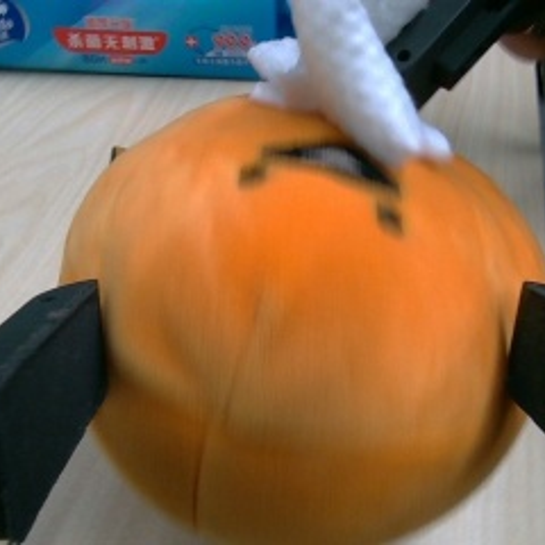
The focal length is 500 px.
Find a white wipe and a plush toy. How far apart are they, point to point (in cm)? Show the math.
White wipe: pixel (350, 76), depth ≈ 9.6 cm
Plush toy: pixel (294, 341), depth ≈ 8.8 cm
Difference across the image ≈ 5.2 cm
Depth difference = 9.6 − 8.8 = 0.8 cm
Straight-line distance = √(difference across the image² + depth difference²) = √(5.2² + 0.8²) = 5.3 cm
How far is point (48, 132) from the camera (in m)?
0.255
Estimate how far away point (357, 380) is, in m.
0.086
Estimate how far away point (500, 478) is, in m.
0.161
